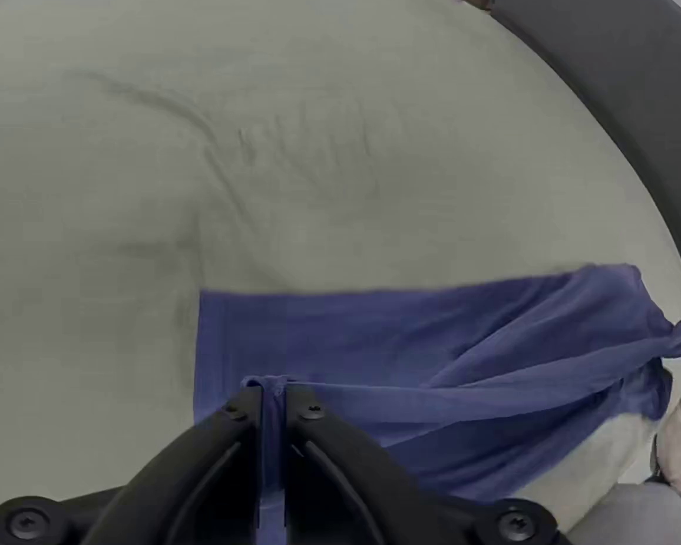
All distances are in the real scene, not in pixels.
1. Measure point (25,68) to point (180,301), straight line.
Roughly 43.1 cm.
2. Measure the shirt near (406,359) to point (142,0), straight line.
Roughly 70.0 cm.
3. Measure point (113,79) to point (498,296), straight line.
Roughly 48.3 cm.
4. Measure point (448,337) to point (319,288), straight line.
Roughly 10.0 cm.
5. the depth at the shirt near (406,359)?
Roughly 19.6 cm.
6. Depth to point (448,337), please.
Roughly 21.2 cm.
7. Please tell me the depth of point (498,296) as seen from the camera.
Roughly 30.5 cm.
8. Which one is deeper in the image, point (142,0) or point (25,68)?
Point (142,0).
